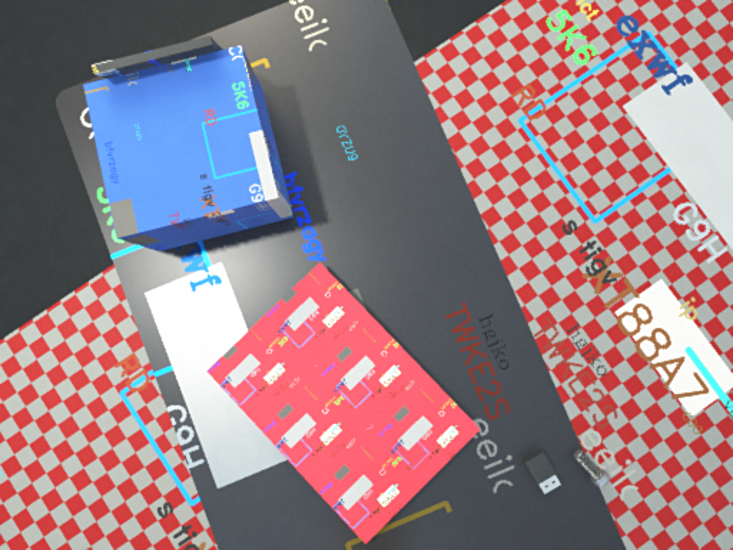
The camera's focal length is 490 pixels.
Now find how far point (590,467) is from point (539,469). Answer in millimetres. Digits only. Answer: 37
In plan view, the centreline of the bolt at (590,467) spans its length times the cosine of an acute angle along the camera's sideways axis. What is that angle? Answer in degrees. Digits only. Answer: 48
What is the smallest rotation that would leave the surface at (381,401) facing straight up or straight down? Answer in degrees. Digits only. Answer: 0
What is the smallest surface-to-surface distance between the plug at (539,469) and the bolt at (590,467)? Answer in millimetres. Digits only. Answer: 17
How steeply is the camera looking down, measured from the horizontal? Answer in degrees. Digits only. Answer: 85
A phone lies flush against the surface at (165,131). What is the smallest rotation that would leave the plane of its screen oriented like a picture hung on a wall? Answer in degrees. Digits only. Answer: 90
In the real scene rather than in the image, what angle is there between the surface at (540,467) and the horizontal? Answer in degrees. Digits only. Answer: 0
